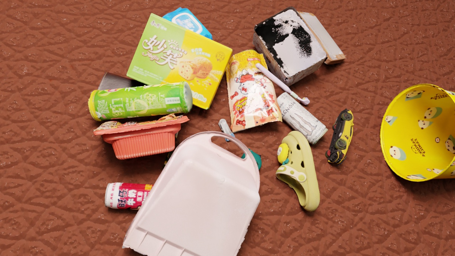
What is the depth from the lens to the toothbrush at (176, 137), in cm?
77.4
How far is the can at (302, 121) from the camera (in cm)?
83.2
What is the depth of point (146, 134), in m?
0.66
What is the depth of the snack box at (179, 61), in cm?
78.4
